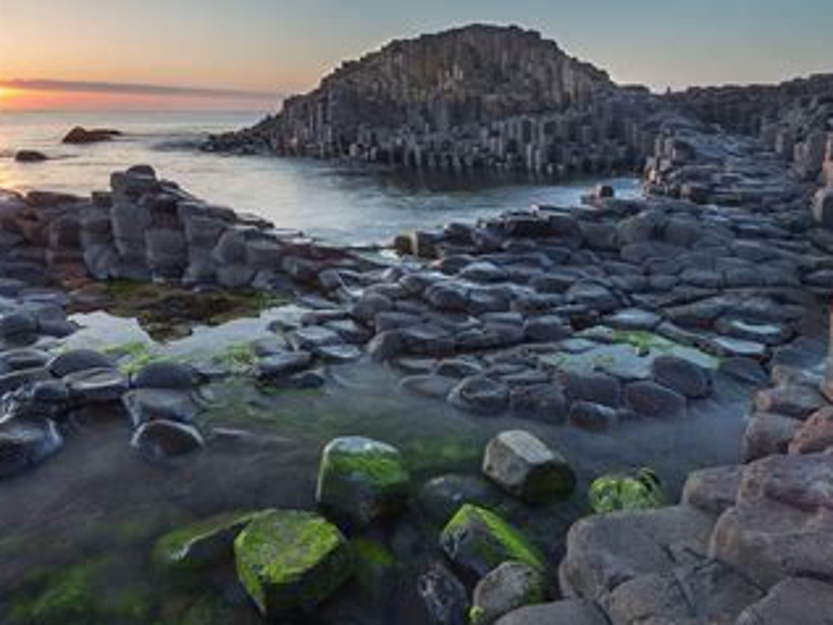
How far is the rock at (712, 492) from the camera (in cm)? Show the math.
Edges: (682, 489), (739, 489)
True size ~ 30.3 cm
Size in the image = 739 - 682 = 57 px
Focal length ~ 790 px
Depth = focal length * true size / size in the image = 790 * 30.3 / 57 = 419.9 cm
